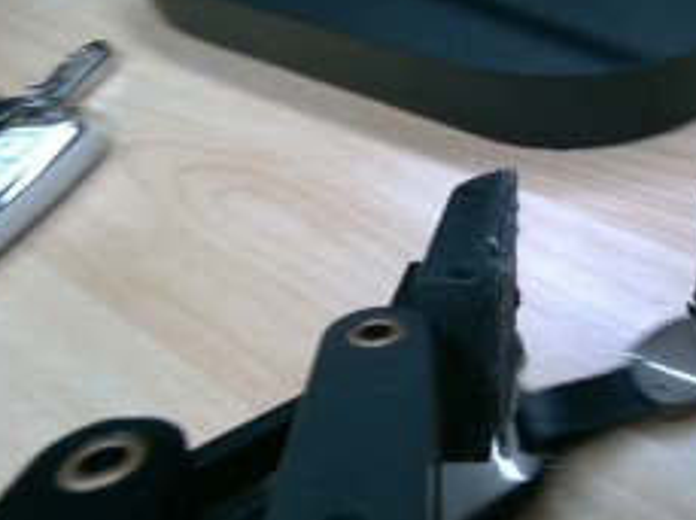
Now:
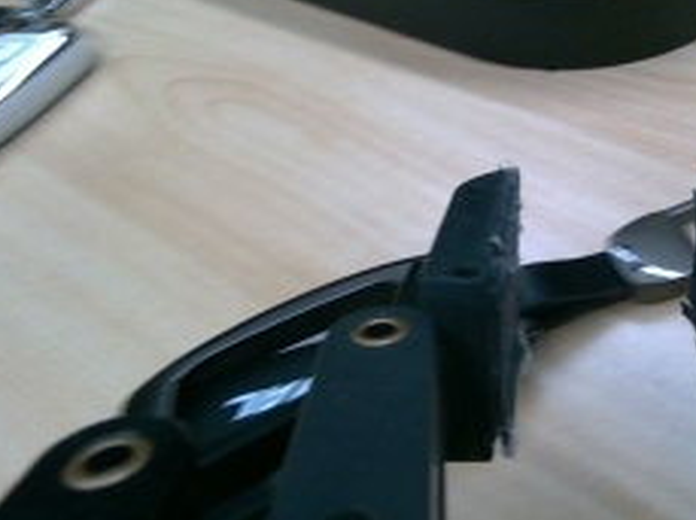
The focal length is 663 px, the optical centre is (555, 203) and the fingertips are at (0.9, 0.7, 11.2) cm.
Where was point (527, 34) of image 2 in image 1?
[538, 114]
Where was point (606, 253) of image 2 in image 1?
[626, 369]
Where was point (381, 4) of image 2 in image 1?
[388, 82]
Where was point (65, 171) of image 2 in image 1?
[73, 272]
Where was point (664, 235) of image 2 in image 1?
[690, 343]
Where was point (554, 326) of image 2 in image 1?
[571, 448]
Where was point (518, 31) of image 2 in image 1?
[529, 111]
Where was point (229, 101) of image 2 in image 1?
[237, 191]
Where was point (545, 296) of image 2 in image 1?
[563, 424]
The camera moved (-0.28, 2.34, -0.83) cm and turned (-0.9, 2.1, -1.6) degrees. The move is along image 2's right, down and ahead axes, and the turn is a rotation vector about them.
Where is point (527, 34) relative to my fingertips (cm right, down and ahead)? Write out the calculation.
In image 1: (538, 114)
Lens distortion: small
With the camera's turn undone = (538, 114) rotated by (0.9, -2.1, 1.6) degrees = (516, 102)
Disparity in y = 102 − 34 = 68 px
Pixels from centre = 102 − 203 = -101 px
Depth = (focal length × move down − pixels from centre × move ahead) ÷ disparity = (663 × 2.34 − (-101) × (-0.83)) ÷ 68 = (1551.42 − 83.83) ÷ 68 = 1467.59 ÷ 68 = 21.6 cm
Right of the camera = (x − centre x) × depth ÷ focal length = (527 − 555) × 21.6 ÷ 663 = -0.9 cm
Down from the camera = (y − centre y) × depth ÷ focal length = (34 − 203) × 21.6 ÷ 663 = -5.5 cm
From the fingertips = (right, down, depth) − fingertips = (-0.9, -5.5, 21.6) − (0.9, 0.7, 11.2) = (-1.8, -6.2, 10.4) cm
Would the fingertips close on that exact spot? no
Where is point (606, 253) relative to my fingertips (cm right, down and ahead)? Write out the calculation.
In image 1: (626, 369)
Lens distortion: small
With the camera's turn undone = (626, 369) rotated by (0.9, -2.1, 1.6) degrees = (597, 359)
Disparity in y = 359 − 253 = 106 px
Pixels from centre = 359 − 203 = 156 px
Depth = (focal length × move down − pixels from centre × move ahead) ÷ disparity = (663 × 2.34 − 156 × (-0.83)) ÷ 106 = (1551.42 − (-129.48)) ÷ 106 = 1680.9 ÷ 106 = 15.9 cm
Right of the camera = (x − centre x) × depth ÷ focal length = (606 − 555) × 15.9 ÷ 663 = 1.2 cm
Down from the camera = (y − centre y) × depth ÷ focal length = (253 − 203) × 15.9 ÷ 663 = 1.2 cm
From the fingertips = (right, down, depth) − fingertips = (1.2, 1.2, 15.9) − (0.9, 0.7, 11.2) = (0.3, 0.5, 4.7) cm
Would the fingertips close on that exact spot? no
